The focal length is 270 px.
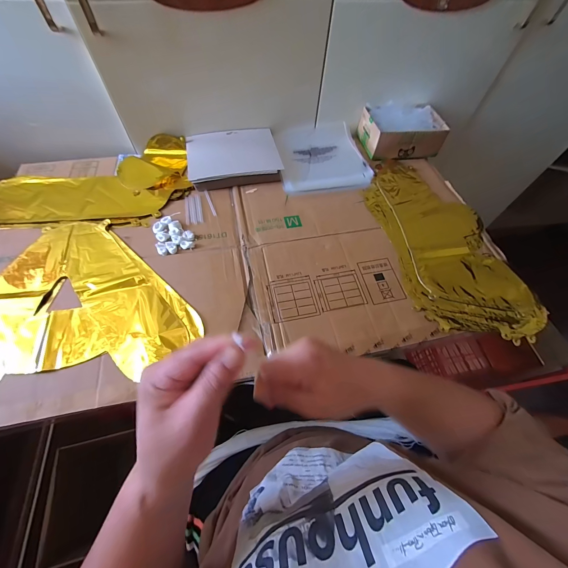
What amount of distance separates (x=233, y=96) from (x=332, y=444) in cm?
76.6

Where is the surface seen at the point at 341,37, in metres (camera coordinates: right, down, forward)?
(0.132, -0.566, 0.616)

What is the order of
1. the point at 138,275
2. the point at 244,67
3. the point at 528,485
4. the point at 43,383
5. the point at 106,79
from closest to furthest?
the point at 528,485, the point at 43,383, the point at 138,275, the point at 106,79, the point at 244,67

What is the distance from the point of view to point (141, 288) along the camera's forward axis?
0.47 m

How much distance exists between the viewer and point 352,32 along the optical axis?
2.003ft

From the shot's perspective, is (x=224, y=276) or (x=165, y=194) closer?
(x=224, y=276)

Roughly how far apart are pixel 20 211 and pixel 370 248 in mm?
726

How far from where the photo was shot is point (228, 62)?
58.5 centimetres

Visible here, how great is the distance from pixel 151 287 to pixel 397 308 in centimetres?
43.9

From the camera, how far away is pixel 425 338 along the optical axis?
459 millimetres

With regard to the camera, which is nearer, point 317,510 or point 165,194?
point 317,510

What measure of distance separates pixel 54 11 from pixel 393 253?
0.74 metres

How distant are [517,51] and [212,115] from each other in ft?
2.48

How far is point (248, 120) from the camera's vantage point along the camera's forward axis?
0.69m

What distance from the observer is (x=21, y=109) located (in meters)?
0.72

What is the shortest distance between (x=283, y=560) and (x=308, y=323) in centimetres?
29.5

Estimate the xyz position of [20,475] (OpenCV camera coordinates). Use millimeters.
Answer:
(-910, 659, 925)

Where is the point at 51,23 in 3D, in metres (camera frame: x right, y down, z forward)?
(-0.404, -0.452, 0.466)

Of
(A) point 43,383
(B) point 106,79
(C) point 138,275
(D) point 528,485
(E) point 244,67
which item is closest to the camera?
(D) point 528,485

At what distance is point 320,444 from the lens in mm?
434

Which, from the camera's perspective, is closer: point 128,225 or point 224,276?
point 224,276

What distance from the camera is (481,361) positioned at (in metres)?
0.87

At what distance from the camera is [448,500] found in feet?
0.71
